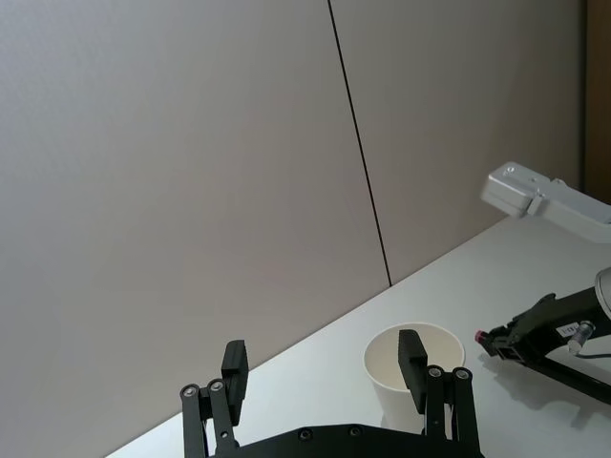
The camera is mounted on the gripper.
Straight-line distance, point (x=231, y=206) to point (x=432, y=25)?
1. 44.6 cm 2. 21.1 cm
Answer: 1. 44.6 cm
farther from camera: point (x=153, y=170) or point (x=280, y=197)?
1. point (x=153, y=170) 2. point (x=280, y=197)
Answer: 2. point (x=280, y=197)
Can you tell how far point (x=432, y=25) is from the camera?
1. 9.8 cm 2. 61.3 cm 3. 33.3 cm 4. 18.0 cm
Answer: 2. 61.3 cm
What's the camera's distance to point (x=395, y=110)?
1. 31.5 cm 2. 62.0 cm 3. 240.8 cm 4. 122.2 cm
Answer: 2. 62.0 cm
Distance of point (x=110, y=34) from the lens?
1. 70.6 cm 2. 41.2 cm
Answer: 2. 41.2 cm
